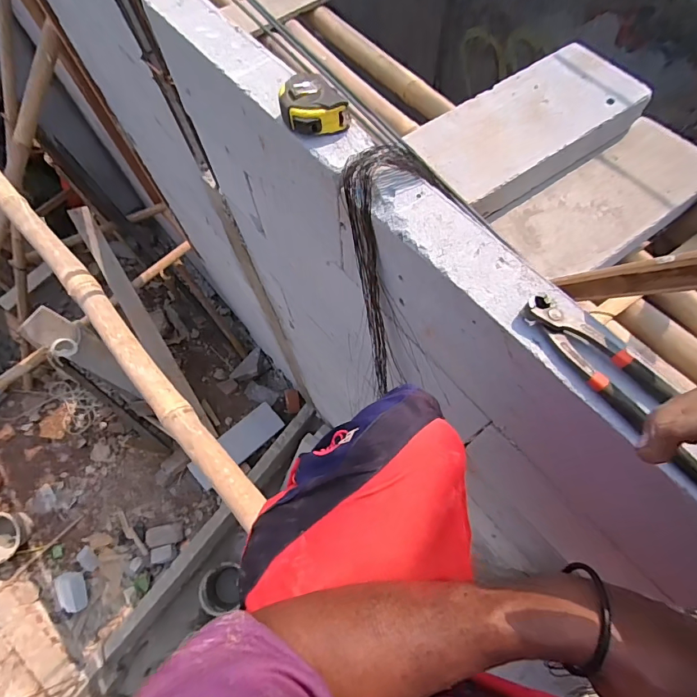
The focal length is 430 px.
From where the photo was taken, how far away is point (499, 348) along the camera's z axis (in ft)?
1.472

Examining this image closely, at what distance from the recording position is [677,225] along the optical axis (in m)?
0.915

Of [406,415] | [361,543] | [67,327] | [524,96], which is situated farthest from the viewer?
[67,327]

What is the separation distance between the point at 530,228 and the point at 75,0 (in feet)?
5.063

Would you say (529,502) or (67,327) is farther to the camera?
(67,327)

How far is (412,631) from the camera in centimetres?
26.9

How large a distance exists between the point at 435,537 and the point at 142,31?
0.925 m

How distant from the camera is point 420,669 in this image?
0.264 meters

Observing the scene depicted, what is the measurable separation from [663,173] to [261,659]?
1027 millimetres

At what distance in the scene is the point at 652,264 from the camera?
36.9 cm

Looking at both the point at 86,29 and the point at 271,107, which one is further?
the point at 86,29

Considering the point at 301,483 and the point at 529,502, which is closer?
the point at 301,483

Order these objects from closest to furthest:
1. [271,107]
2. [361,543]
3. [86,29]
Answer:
[361,543] < [271,107] < [86,29]

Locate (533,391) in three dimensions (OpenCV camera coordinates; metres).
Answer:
(0.196, 0.046, 0.452)

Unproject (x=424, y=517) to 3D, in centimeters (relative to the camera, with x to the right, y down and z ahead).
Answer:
(6.2, 13.8, 34.7)

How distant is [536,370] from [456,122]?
60.7cm

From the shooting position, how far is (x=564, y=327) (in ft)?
1.300

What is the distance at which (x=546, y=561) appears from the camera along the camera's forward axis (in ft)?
2.554

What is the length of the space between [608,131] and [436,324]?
2.052ft

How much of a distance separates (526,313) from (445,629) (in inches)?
10.87

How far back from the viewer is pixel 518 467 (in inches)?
23.75

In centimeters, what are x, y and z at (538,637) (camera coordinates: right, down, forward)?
(11.3, 17.2, 25.2)

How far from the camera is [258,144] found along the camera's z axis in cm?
65.5
